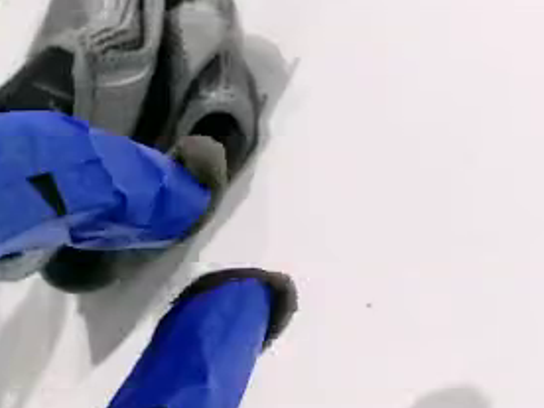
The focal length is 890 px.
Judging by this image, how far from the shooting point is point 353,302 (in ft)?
0.674

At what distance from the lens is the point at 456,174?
0.193 meters

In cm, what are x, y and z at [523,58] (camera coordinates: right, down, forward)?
(5.4, -3.1, 18.9)

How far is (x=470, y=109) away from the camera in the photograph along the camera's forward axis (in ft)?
0.646

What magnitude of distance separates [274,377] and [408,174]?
0.059 metres

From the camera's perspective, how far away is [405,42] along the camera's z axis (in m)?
0.227

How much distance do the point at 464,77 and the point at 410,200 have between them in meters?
0.031

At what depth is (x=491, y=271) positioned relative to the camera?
0.570 ft

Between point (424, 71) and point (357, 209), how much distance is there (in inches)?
1.48

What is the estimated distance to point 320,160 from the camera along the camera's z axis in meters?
0.239

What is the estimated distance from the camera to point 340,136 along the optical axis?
9.26 inches

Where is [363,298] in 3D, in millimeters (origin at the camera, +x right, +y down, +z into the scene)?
(21, 22, 203)

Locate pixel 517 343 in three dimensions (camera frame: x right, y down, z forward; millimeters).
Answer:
(45, 26, 162)

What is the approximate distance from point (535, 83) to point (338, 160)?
0.063m

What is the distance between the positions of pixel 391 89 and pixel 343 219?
3.6 centimetres

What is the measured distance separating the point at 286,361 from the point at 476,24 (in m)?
0.092

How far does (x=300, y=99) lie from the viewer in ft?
0.850

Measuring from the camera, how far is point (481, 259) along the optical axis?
0.177 m
